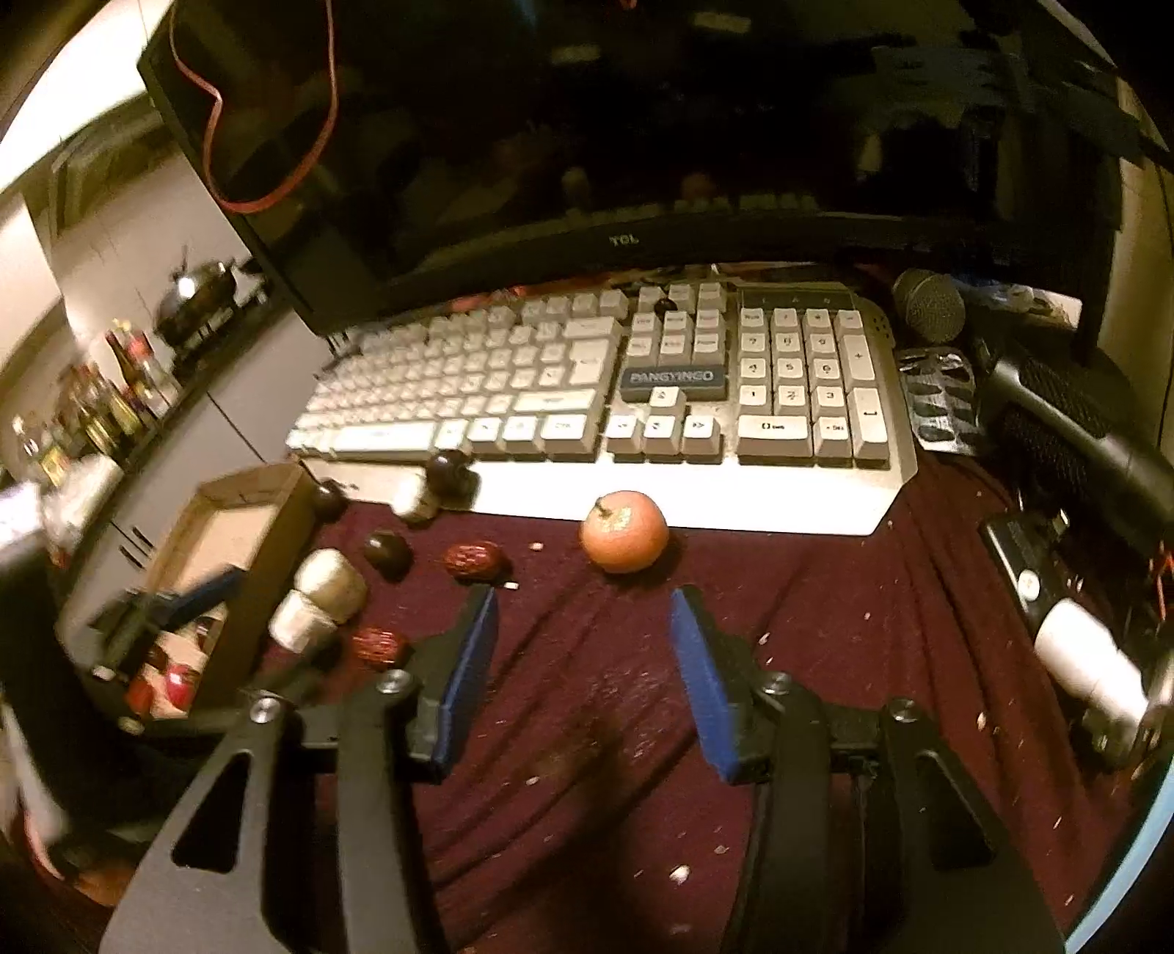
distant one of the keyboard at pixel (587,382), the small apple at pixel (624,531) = keyboard
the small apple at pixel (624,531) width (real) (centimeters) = 3.5
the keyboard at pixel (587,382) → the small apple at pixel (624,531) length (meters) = 0.100
